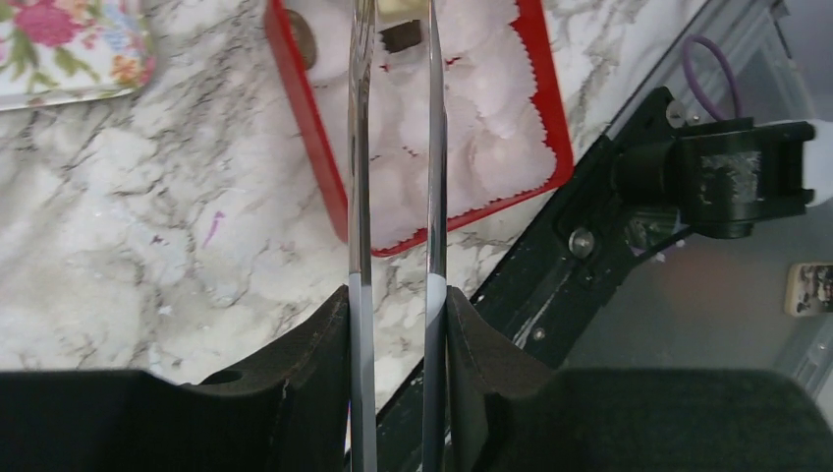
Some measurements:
Along where the gripper points, the separation between its tips and the red box seen at (530, 24) is 246mm.
The side-to-side move that centers the gripper on the red box seen at (530, 24) is 92mm right.
